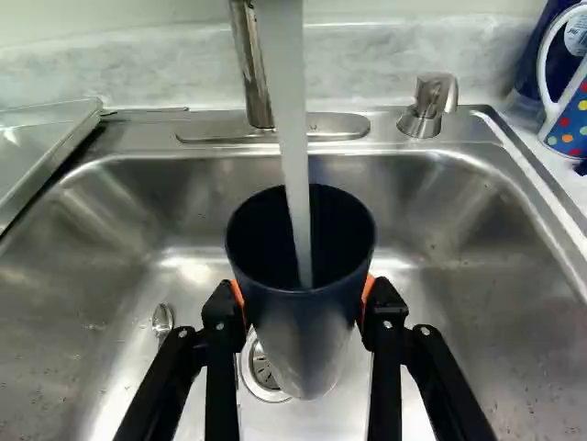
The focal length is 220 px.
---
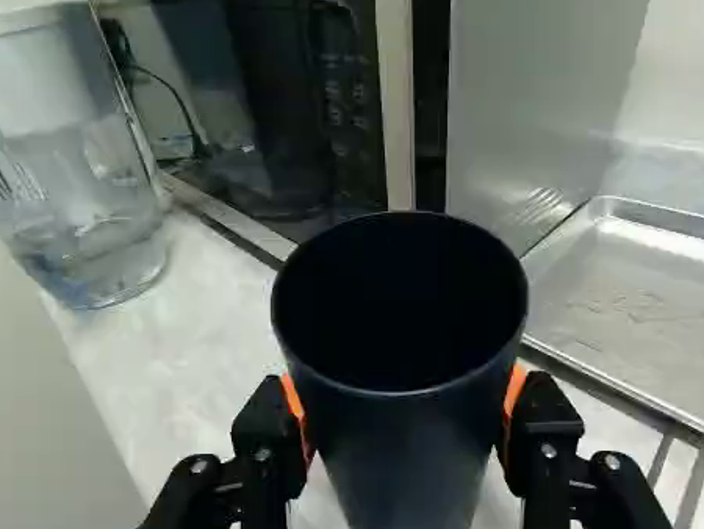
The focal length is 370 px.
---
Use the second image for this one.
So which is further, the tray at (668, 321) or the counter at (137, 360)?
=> counter
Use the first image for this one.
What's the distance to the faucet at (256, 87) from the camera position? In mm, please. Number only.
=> 232
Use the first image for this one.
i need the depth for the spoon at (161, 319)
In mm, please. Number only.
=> 354
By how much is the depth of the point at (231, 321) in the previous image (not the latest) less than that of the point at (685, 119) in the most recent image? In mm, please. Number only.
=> 287
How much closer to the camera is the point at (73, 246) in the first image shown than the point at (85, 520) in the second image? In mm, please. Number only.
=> 600
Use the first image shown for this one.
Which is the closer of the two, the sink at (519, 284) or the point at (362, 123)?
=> sink at (519, 284)
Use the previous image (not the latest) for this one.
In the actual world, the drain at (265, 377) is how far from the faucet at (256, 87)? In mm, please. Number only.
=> 385
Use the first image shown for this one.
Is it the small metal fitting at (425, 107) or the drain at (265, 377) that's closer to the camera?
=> small metal fitting
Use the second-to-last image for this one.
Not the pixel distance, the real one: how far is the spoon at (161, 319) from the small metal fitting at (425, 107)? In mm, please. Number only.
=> 486
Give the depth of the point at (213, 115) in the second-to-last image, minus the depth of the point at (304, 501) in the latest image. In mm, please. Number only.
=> 91
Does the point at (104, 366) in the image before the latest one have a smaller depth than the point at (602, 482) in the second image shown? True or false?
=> false
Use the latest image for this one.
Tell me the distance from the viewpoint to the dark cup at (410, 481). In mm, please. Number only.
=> 111
